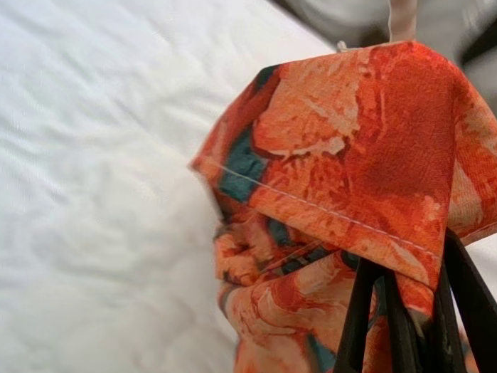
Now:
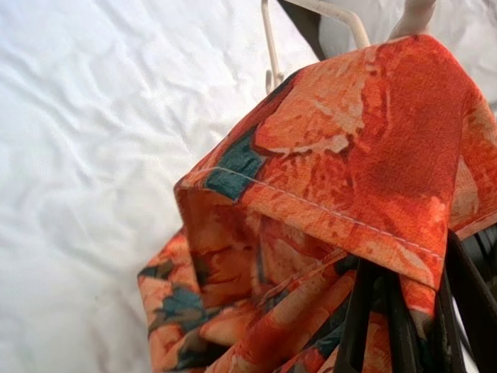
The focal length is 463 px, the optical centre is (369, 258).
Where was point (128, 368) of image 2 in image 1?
[162, 358]
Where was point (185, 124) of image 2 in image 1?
[135, 108]
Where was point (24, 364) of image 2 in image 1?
out of view
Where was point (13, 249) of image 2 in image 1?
[20, 286]
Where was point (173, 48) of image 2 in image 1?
[96, 34]
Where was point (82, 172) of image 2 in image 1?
[54, 193]
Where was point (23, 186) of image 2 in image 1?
[7, 226]
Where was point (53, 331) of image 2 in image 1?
[83, 347]
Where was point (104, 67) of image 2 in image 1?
[36, 81]
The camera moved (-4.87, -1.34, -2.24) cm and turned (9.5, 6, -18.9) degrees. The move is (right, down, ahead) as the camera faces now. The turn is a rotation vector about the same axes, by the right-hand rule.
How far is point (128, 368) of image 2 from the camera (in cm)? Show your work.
Same point in image 1: (162, 358)
Lens distortion: small
With the camera's turn undone = (162, 358) rotated by (-9.5, -6, 18.9) degrees = (54, 359)
Shift in x = 54 - 128 = -74 px
Pixels from centre = 54 - 369 = -315 px
Depth = (focal length * move right - pixels from centre * move ahead) / shift = (463 * (-4.87) - (-315) * (-2.24)) / (-74) = (-2254.81 - 705.6) / (-74) = -2960.41 / (-74) = 40.0 cm
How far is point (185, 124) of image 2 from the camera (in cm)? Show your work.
Same point in image 1: (135, 108)
Lens distortion: small
With the camera's turn undone = (135, 108) rotated by (-9.5, -6, 18.9) degrees = (136, 108)
Shift in x = 136 - 185 = -49 px
Pixels from centre = 136 - 369 = -233 px
Depth = (focal length * move right - pixels from centre * move ahead) / shift = (463 * (-4.87) - (-233) * (-2.24)) / (-49) = (-2254.81 - 521.92) / (-49) = -2776.73 / (-49) = 56.7 cm
